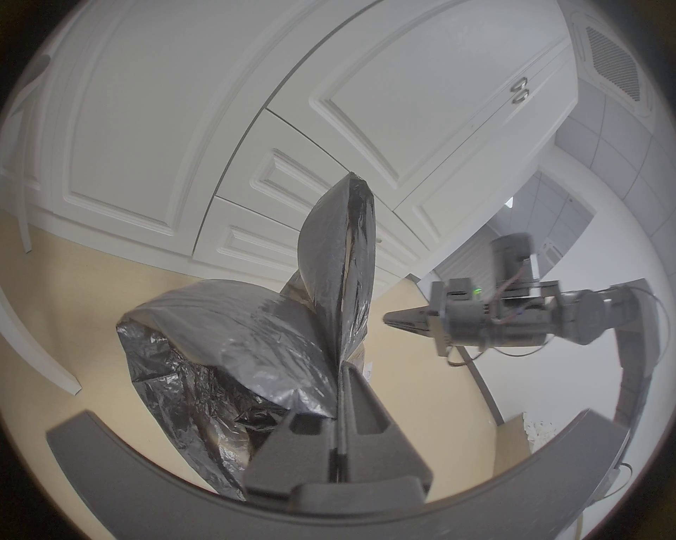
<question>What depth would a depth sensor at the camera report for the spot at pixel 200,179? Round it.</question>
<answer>roughly 10 inches</answer>
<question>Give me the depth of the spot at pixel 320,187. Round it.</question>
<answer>roughly 14 inches</answer>
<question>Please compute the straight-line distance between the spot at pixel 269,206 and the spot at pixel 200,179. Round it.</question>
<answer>roughly 6 inches</answer>
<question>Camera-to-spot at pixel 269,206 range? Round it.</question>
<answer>roughly 14 inches</answer>
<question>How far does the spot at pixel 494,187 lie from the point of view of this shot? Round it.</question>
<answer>roughly 22 inches</answer>
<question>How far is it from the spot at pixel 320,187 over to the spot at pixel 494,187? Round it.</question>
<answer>roughly 28 inches</answer>
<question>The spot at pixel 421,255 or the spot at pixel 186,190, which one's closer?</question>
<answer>the spot at pixel 186,190</answer>
